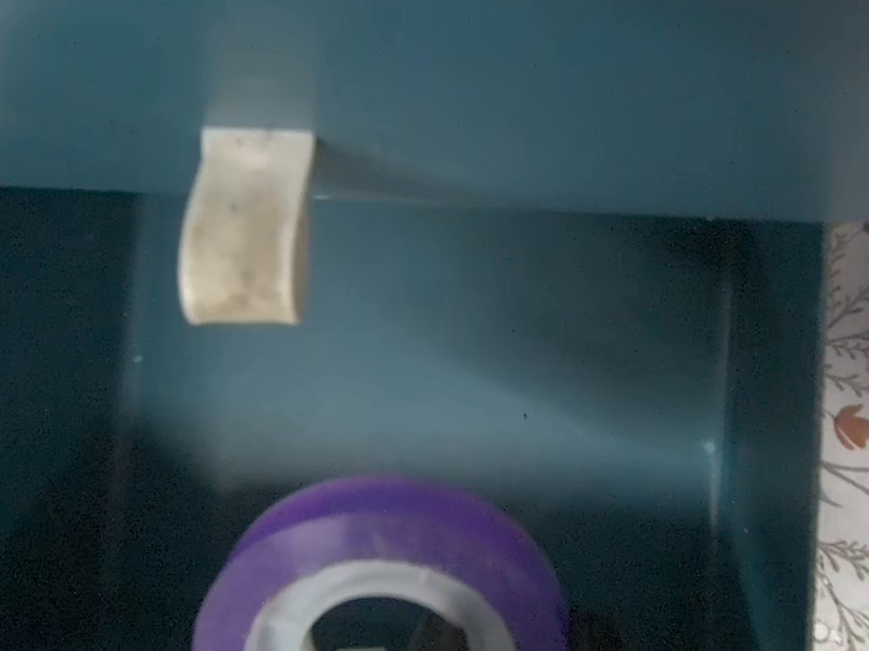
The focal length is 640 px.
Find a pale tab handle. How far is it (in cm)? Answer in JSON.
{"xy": [242, 265], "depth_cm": 7.5}
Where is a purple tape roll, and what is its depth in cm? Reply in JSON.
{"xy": [356, 537], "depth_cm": 9.1}
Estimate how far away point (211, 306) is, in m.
0.076
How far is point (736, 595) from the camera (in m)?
0.163
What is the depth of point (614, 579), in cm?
18.2
